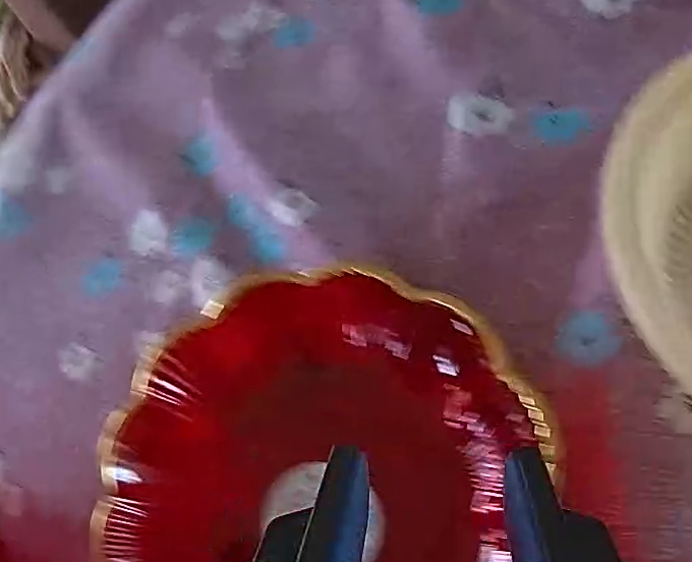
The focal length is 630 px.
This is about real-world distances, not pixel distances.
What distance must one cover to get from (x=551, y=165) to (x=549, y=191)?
1.2cm

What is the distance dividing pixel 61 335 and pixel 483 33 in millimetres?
255

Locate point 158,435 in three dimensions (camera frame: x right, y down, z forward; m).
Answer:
(-0.071, 0.057, 0.222)

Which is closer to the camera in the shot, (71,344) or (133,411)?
(133,411)

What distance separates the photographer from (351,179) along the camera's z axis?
10.22 inches

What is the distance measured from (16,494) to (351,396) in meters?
0.183

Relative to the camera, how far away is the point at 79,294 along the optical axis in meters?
0.303

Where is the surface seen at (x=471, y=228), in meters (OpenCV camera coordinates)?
(0.047, -0.020, 0.230)

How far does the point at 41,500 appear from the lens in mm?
258

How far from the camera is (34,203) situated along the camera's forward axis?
1.136 ft

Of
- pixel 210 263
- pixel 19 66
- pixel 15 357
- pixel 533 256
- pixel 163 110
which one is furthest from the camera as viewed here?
pixel 19 66

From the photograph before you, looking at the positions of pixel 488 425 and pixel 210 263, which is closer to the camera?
pixel 488 425

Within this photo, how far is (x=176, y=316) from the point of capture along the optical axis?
0.271 metres

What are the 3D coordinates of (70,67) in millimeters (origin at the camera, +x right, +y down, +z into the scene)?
(-201, -151, 400)

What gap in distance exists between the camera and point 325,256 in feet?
0.785

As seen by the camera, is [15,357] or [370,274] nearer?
[370,274]

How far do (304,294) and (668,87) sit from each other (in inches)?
5.53

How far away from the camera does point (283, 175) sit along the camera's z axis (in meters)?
0.269

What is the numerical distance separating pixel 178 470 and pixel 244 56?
22.4 centimetres

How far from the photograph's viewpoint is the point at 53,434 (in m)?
0.272

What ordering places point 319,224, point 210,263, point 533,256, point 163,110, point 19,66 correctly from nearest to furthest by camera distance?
point 533,256, point 319,224, point 210,263, point 163,110, point 19,66

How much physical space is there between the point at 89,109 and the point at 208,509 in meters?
0.266

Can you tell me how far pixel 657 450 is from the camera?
168 millimetres
